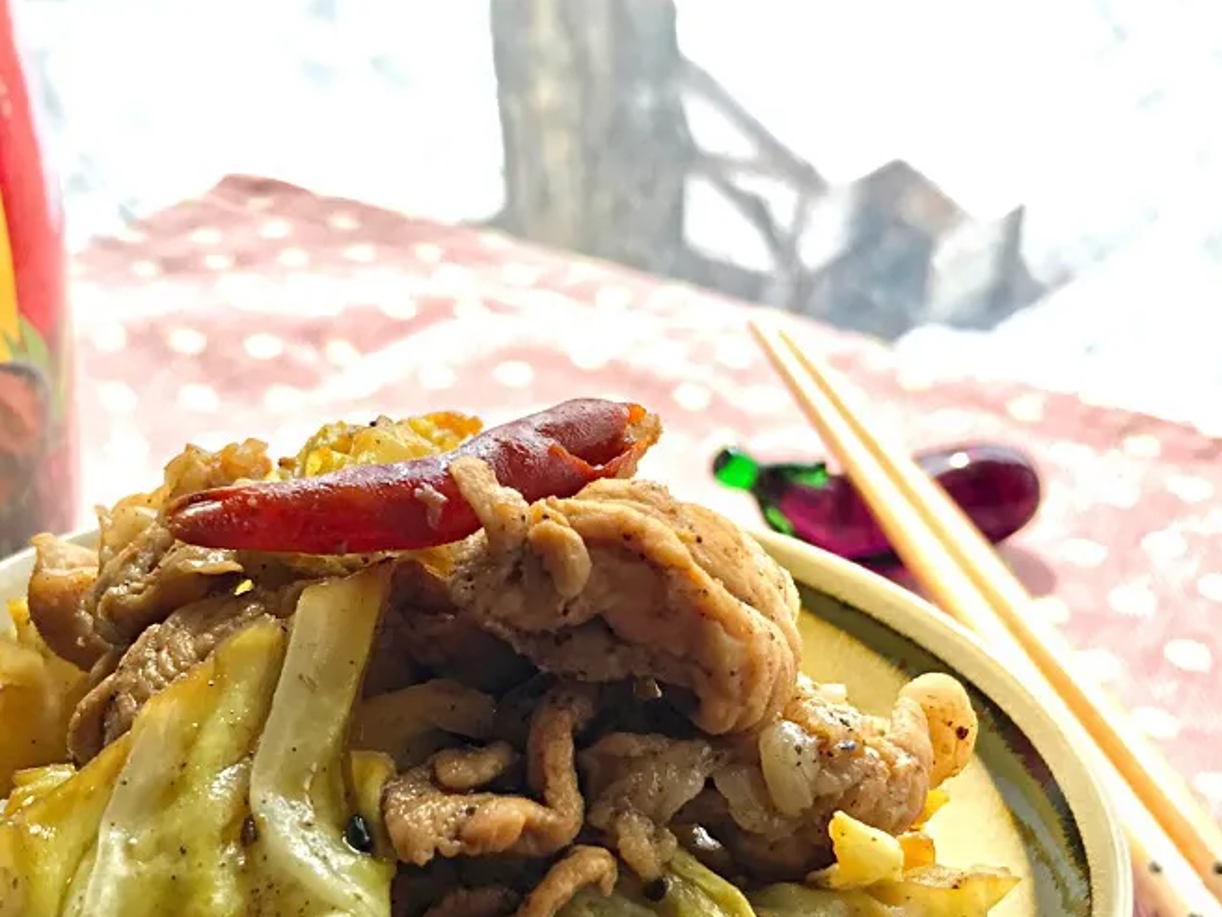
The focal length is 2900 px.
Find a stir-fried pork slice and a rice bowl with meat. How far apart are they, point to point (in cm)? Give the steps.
Stir-fried pork slice: at (632, 593), depth ≈ 27.6 cm
Rice bowl with meat: at (433, 867), depth ≈ 27.8 cm
Gap across the image ≈ 3.2 cm
Depth gap = 27.8 - 27.6 = 0.2 cm
Straight-line distance = √(gap across the image² + depth gap²) = √(3.2² + 0.2²) = 3.2 cm
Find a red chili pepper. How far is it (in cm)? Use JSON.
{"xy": [418, 487], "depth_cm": 28.2}
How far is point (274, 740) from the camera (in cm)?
27.9
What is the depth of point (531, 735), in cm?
28.0
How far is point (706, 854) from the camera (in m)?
0.29
